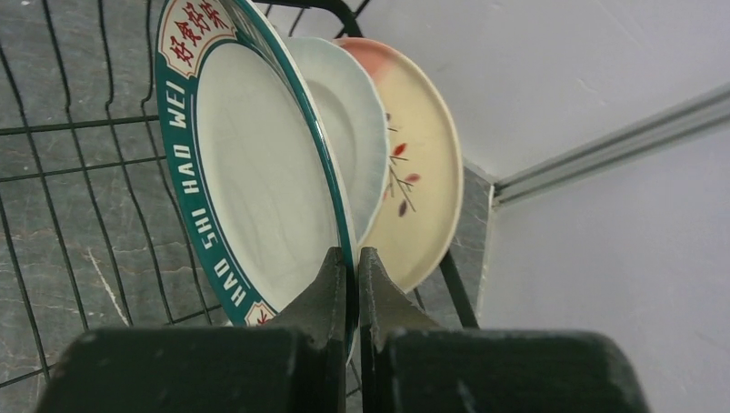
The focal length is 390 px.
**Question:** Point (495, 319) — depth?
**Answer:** Approximately 0.508m.

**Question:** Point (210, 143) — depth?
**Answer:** Approximately 0.230m.

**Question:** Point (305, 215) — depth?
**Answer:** Approximately 0.183m.

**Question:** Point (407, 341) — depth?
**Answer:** Approximately 0.033m.

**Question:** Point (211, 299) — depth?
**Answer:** Approximately 0.332m.

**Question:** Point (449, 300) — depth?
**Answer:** Approximately 0.458m.

